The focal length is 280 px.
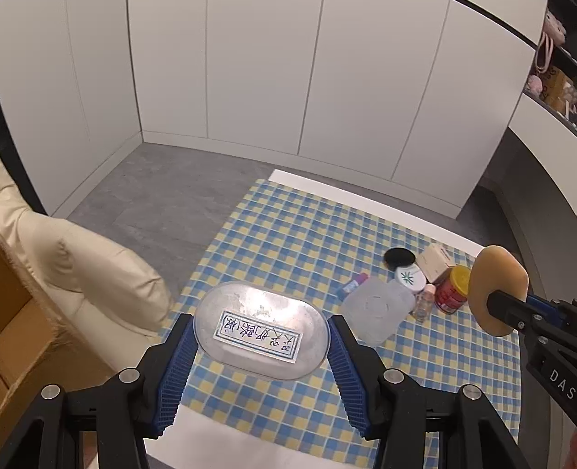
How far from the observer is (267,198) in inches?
20.26

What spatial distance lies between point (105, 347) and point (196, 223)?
77.9cm

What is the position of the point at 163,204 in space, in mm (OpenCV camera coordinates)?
(-527, -132, 1111)

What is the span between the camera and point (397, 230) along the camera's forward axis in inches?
20.18

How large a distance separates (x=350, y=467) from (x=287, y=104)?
1244 mm

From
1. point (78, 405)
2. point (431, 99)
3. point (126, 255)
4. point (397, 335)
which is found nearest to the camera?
point (78, 405)

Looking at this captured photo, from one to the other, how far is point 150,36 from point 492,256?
1.47 m

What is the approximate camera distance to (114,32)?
0.85m

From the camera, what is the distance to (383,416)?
0.06m

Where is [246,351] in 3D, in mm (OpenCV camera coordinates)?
(-16, 46, 103)

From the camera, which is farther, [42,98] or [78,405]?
[42,98]

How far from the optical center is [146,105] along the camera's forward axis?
49.47 inches

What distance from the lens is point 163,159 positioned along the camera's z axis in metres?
1.32

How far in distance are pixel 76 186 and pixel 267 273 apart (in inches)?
44.63

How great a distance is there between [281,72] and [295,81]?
6.8 centimetres

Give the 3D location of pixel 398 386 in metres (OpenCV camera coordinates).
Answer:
(0.033, 0.043, 0.068)

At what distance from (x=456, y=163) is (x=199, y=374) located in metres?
1.34

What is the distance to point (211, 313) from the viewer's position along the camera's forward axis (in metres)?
0.11

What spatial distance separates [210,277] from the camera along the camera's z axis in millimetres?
380

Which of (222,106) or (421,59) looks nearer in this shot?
(421,59)

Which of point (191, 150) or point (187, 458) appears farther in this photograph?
point (191, 150)

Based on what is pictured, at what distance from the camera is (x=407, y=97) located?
3.268 ft

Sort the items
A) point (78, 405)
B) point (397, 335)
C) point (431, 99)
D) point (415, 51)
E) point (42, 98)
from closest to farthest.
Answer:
point (78, 405) → point (397, 335) → point (42, 98) → point (415, 51) → point (431, 99)
